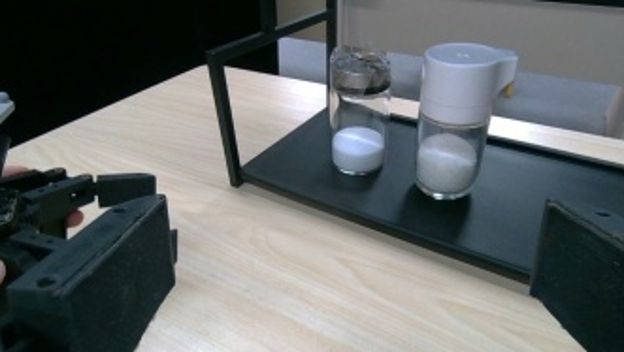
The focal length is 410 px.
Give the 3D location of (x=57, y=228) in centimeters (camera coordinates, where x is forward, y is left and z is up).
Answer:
(26.7, 16.7, -3.5)

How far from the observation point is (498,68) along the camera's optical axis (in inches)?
12.19

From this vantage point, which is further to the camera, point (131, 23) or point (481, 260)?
point (131, 23)

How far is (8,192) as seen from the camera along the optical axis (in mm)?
243

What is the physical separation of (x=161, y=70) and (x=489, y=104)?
1395 mm

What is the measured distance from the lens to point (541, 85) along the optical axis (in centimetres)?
226.8

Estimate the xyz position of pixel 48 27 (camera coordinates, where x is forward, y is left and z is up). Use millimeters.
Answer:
(1074, 691, 390)

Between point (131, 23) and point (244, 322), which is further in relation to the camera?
point (131, 23)

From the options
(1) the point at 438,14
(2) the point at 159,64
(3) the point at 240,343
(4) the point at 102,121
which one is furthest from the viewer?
(1) the point at 438,14

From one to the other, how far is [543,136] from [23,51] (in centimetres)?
116.6

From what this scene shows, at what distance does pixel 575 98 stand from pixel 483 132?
2.19m

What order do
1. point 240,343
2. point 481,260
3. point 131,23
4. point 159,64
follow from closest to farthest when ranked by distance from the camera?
point 240,343 → point 481,260 → point 131,23 → point 159,64

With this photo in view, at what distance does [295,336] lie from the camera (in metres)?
0.28

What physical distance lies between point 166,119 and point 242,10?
3.651ft

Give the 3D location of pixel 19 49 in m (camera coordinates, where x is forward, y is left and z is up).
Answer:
(1.016, 0.724, 0.313)

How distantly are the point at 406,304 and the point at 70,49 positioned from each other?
3.979 feet

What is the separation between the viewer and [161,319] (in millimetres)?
288

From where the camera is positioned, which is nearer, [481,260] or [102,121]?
[481,260]

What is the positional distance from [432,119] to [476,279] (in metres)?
0.13

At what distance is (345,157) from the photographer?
409 millimetres

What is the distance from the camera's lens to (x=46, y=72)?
3.584ft

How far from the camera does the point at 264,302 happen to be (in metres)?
0.30

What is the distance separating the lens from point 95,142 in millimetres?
512
